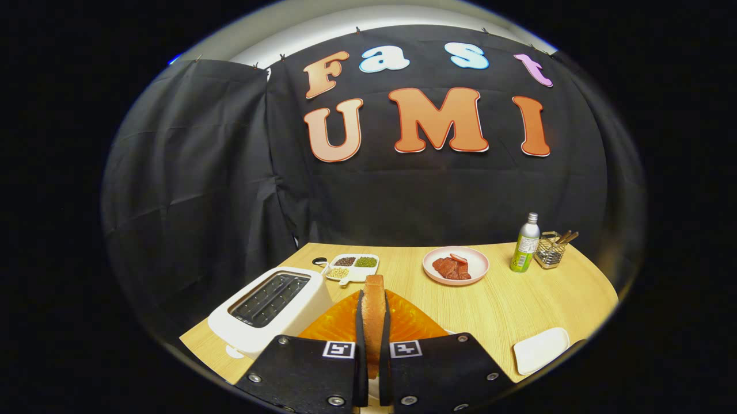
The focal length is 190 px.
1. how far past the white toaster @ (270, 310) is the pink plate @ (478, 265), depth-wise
298 mm
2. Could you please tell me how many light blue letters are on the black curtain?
There are two light blue letters on the curtain.
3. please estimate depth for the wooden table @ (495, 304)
324 mm
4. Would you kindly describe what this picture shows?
A gripper reaches over a light wooden table set with food, dishes and a white appliance, in front of a black curtain decorated with large colourful letters.
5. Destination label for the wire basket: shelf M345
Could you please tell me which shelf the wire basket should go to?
The wire basket should go to shelf M345.
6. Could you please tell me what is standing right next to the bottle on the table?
A wire basket holding utensils
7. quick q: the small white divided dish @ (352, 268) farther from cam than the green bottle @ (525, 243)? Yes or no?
yes
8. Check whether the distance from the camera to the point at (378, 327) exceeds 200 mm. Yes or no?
no
